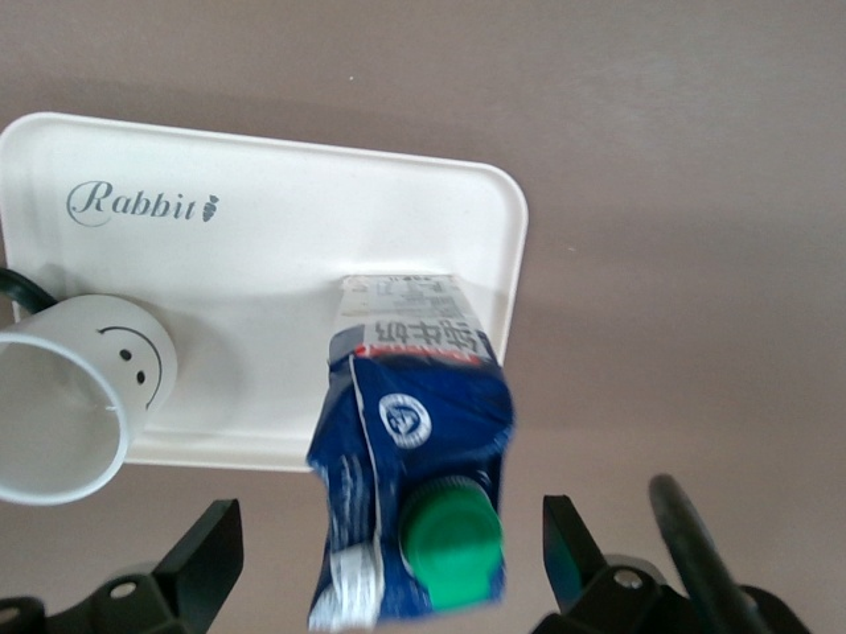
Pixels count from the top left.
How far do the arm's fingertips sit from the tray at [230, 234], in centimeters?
~22cm
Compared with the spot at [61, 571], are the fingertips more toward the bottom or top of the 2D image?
Top
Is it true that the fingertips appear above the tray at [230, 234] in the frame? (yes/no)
No
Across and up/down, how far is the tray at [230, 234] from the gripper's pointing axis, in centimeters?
11cm left, 9cm up
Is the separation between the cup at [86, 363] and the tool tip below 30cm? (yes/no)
Yes
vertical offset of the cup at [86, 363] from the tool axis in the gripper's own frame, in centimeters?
3cm up
